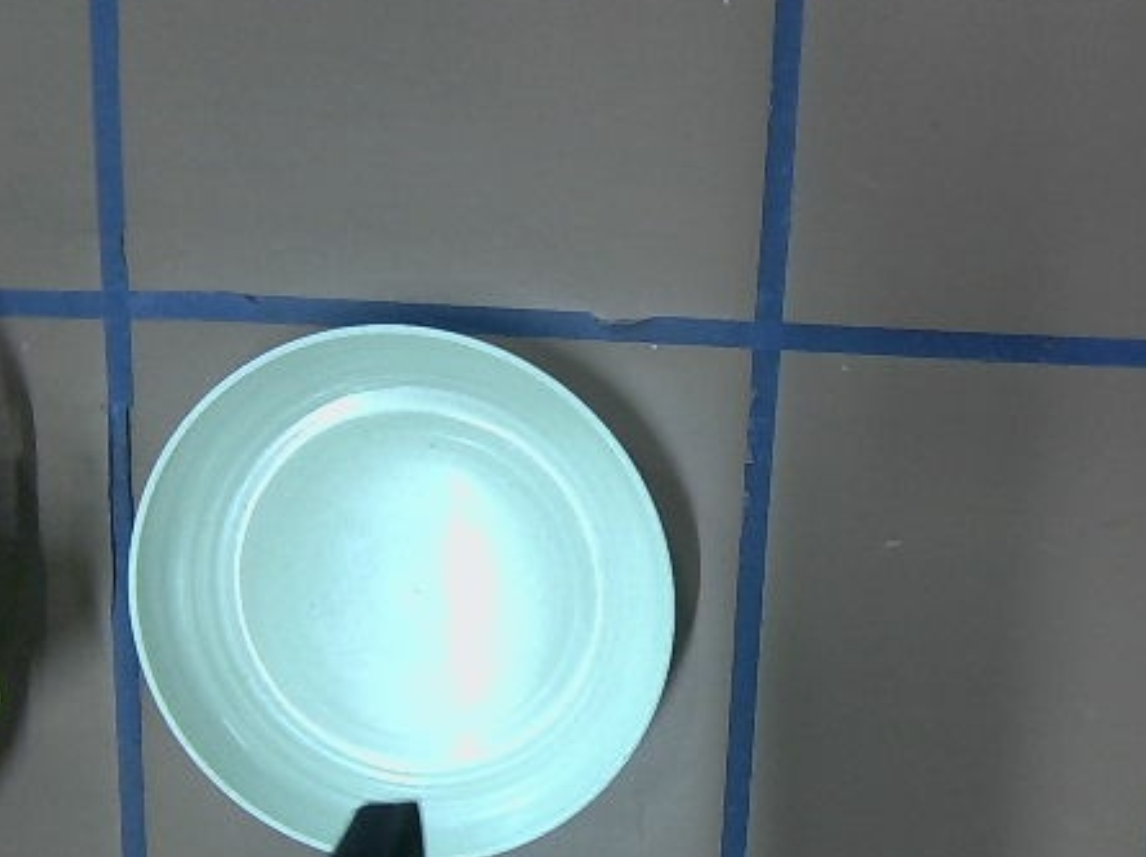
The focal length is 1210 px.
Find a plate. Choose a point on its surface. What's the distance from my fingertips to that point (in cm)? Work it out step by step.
Where the fingertips would meet: pixel (784, 826), depth ≈ 15.9 cm
Plate: pixel (405, 593), depth ≈ 44.7 cm
Ahead = object depth − fingertip depth = 44.7 − 15.9 = 28.8 cm
Right of the fingertips ≈ -12.0 cm
Down from the fingertips ≈ -1.7 cm
Total distance = √(ahead² + right² + down²) = √(28.8² + (-12.0)² + (-1.7)²) = 31.2 cm
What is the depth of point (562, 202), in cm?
42.3
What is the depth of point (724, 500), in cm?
44.1
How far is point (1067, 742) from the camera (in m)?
0.45
